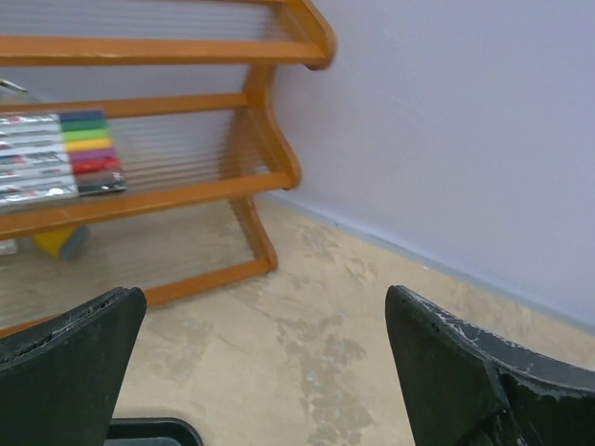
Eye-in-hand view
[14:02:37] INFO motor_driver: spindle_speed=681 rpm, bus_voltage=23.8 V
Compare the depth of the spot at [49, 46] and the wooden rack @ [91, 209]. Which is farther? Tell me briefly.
Farther: the wooden rack @ [91, 209]
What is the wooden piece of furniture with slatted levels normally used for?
Storing or displaying things
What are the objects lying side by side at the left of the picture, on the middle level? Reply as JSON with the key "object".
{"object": "markers"}
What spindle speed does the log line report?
The log line reports a spindle speed of 681 rpm.
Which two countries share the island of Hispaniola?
Haiti and the Dominican Republic share the island of Hispaniola.
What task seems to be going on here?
It isn't clear from this one photo, but the open gripper may be about to pick up or put away something near the rack.
